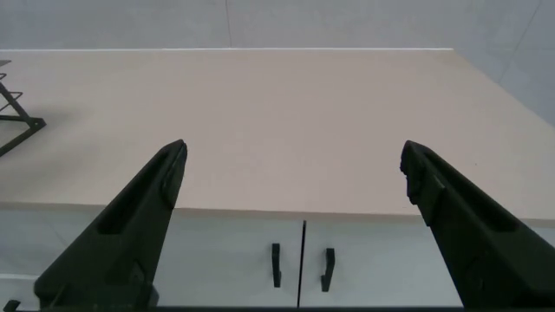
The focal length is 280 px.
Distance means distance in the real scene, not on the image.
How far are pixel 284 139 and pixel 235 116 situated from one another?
0.109 metres

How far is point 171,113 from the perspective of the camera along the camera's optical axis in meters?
0.519

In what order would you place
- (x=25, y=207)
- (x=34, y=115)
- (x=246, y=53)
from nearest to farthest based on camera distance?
(x=25, y=207) → (x=34, y=115) → (x=246, y=53)

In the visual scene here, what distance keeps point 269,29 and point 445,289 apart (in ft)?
2.465

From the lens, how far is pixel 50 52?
0.752 meters

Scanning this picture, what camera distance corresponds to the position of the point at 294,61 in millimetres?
685

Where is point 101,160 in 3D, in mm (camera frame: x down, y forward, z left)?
(7, 432, 267)

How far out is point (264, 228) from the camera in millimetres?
410

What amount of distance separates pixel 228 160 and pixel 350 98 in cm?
28.0

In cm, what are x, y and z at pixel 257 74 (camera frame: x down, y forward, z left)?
(-17.9, 63.1, 4.3)

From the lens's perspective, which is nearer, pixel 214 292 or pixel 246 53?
pixel 214 292

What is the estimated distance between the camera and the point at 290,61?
26.97 inches

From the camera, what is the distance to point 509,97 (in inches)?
22.10

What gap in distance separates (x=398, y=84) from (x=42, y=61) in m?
0.847

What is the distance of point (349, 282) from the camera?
492mm

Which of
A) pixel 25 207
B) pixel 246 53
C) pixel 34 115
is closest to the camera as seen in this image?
pixel 25 207

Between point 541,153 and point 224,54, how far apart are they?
66.0 cm

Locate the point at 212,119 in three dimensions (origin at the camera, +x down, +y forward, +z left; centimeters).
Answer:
(-6.5, 50.6, 11.3)

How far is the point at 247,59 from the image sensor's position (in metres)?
0.695

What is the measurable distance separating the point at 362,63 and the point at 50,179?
643mm

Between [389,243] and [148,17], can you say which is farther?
[148,17]

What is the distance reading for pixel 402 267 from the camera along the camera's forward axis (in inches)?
17.46

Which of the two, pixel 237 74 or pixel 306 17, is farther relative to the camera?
pixel 306 17
